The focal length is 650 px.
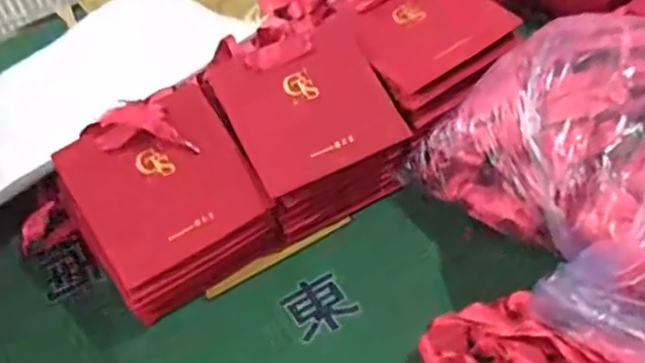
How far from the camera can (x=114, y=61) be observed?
2.669 ft

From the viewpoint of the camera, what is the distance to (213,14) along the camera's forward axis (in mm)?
843

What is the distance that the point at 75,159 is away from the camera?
544 millimetres

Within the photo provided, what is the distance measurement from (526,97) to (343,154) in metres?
0.161

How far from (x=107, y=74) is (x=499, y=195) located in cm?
51.0

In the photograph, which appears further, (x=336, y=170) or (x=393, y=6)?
(x=393, y=6)

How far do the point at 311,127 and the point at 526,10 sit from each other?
38.2 centimetres

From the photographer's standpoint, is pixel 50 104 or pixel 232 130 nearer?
pixel 232 130

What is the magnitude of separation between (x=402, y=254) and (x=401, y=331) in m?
0.073

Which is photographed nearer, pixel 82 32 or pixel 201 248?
pixel 201 248

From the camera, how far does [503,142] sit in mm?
520

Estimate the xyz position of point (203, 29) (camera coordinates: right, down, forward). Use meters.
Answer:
(-0.153, -0.195, 0.835)

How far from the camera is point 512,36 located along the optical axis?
0.597 m

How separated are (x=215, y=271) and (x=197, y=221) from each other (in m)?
0.046

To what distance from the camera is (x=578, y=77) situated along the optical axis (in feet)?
1.569

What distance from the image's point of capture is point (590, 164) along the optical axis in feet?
1.423

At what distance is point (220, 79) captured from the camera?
1.943ft

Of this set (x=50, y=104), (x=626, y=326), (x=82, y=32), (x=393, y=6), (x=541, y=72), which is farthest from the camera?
(x=82, y=32)

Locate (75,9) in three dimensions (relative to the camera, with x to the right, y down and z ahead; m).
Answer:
(-0.343, -0.238, 0.909)

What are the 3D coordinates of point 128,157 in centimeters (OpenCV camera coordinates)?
(-16.6, -2.1, 55.7)

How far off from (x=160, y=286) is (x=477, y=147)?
29.0cm

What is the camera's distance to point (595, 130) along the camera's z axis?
17.18 inches

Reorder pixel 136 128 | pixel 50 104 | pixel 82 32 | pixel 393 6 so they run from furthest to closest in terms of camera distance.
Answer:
pixel 82 32
pixel 50 104
pixel 393 6
pixel 136 128
